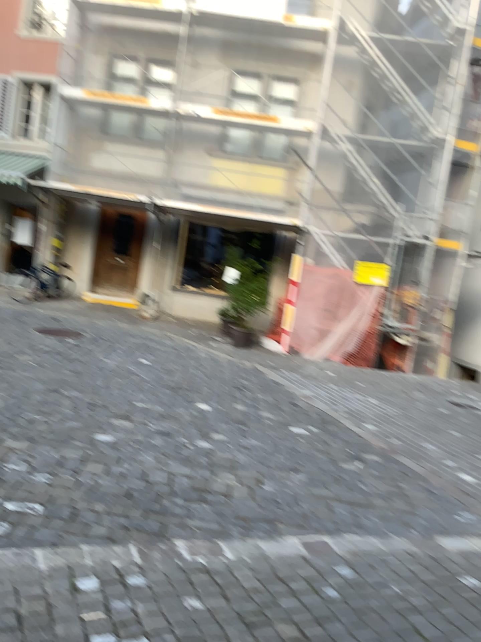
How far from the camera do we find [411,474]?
455 cm

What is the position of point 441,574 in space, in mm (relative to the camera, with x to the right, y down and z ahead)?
(1104, 1426, 2914)

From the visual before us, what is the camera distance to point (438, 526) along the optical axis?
140 inches

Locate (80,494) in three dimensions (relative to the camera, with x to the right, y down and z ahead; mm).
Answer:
(-940, 1061, 3133)

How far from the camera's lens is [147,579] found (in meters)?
2.41

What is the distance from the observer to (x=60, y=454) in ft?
12.0

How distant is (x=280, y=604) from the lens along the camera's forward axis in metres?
2.41

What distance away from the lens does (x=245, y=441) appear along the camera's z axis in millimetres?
4668

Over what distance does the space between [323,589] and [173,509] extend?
1.00 metres

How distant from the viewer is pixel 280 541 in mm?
2992

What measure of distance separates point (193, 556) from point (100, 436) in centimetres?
170

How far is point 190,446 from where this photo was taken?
4.29m

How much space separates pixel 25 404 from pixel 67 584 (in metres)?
2.56

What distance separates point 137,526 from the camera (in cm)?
288

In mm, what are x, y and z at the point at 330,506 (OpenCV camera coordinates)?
(620, 1309, 3615)
